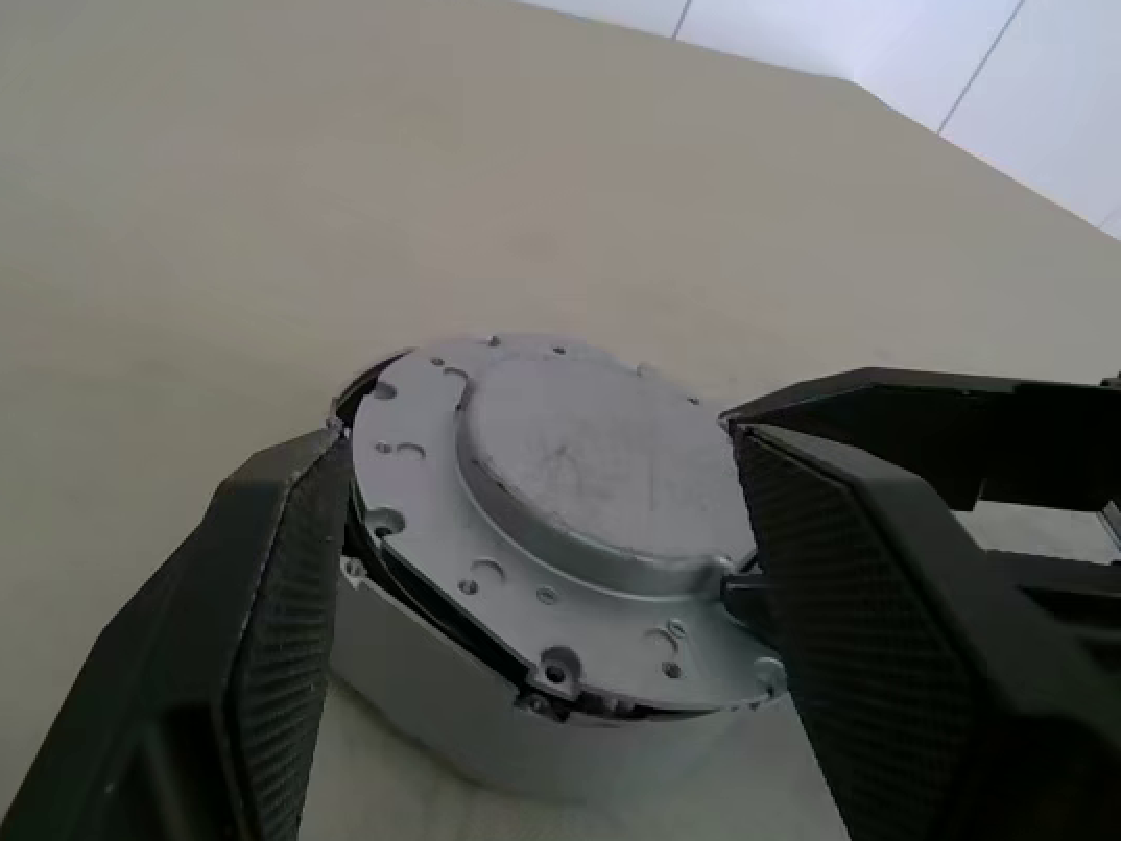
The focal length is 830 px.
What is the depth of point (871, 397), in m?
0.167
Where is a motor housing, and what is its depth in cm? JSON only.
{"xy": [474, 681], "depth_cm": 12.7}
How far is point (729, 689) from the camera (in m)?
0.126
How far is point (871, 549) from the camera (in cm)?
7.1
